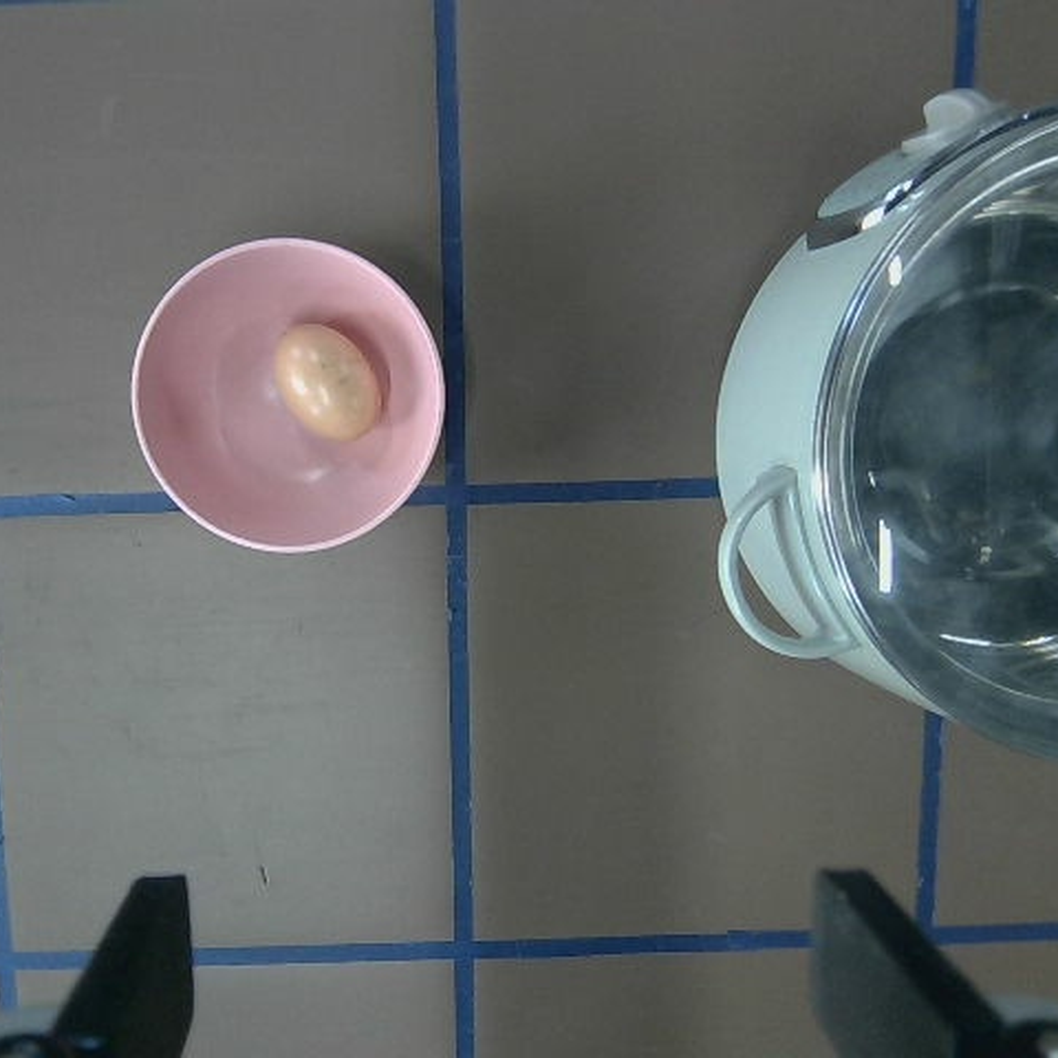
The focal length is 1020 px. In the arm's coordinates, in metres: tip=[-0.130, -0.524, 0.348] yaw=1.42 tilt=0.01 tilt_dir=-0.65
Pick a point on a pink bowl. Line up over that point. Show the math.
Pink bowl: pixel (236, 468)
Spot straight below the gripper: (446, 566)
Offset right in the image ≈ -0.098 m
Offset up in the image ≈ 0.051 m
Image right, in the arm's axes = (cos(yaw), sin(yaw)) = (cos(1.42), sin(1.42)) = (0.150, 0.989)
Image up, in the arm's axes = (-sin(yaw), cos(yaw)) = (-0.989, 0.150)
Move = offset right × image right + offset up × image up = -0.098 × (0.150, 0.989) + 0.051 × (-0.989, 0.150) = (-0.065, -0.089) m
Target = tip + move = (-0.130, -0.524) + (-0.065, -0.089) = (-0.195, -0.613) m
Distance to move = √((-0.065)² + (-0.089)²) = 0.110 m
Lined up already (within 0.02 m)? 0.110 ≥ 0.02, so no
